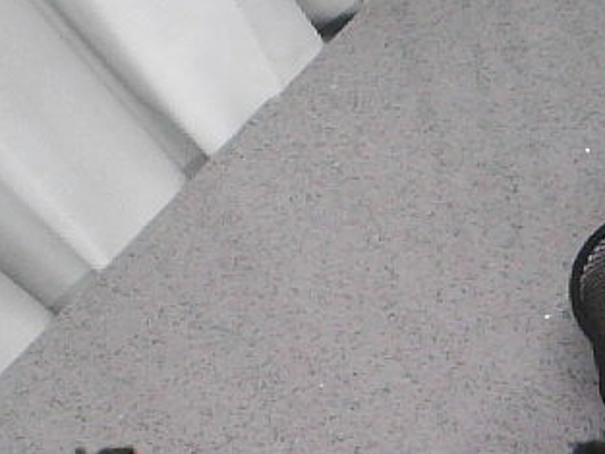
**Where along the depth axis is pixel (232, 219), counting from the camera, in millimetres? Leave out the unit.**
649

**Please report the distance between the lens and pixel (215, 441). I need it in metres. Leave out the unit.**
0.552

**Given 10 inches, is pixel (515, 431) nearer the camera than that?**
No.

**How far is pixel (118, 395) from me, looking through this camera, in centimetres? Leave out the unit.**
59.5

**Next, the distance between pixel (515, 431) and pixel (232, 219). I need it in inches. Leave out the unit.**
9.8

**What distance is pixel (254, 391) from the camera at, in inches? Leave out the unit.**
22.2

